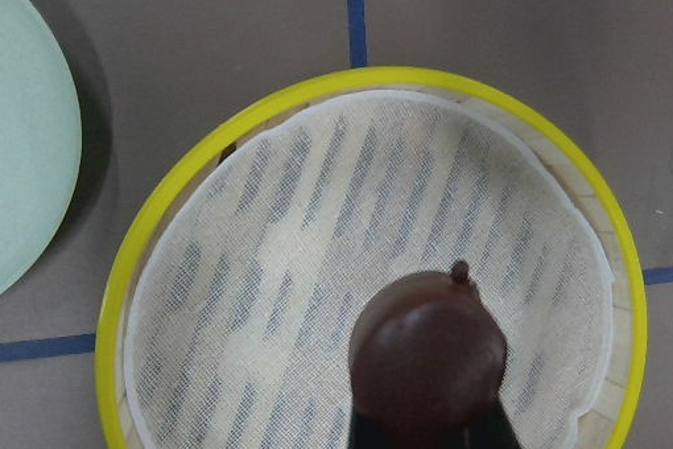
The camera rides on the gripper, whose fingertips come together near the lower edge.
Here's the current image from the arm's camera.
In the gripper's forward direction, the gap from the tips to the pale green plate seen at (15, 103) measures 0.16 m.
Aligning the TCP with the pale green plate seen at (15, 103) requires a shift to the left.
